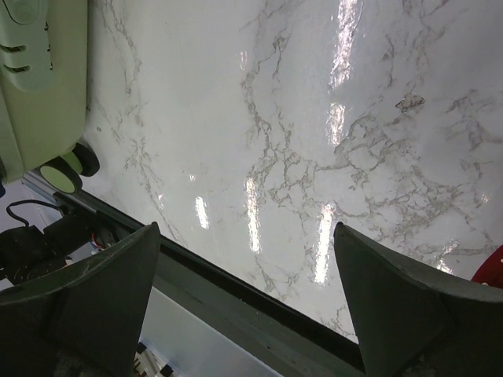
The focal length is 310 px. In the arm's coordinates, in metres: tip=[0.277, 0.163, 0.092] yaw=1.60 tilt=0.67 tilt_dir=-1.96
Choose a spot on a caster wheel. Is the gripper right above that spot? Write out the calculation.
Caster wheel: at (89, 162)
Spot straight below the gripper: (320, 162)
Error right in the image ≈ -0.312 m
Error up in the image ≈ -0.100 m
Image right, in the arm's axes = (cos(yaw), sin(yaw)) = (cos(1.60), sin(1.60)) = (-0.029, 1.000)
Image up, in the arm's axes = (-sin(yaw), cos(yaw)) = (-1.000, -0.029)
Move = error right · image right + error up · image up = -0.312 · (-0.029, 1.000) + (-0.100) · (-1.000, -0.029) = (0.109, -0.309) m
Target = tip + move = (0.277, 0.163) + (0.109, -0.309) = (0.386, -0.146) m
Distance to move = √(0.109² + (-0.309)²) = 0.328 m
Lined up (within 0.02 m)? 0.328 ≥ 0.02, so no
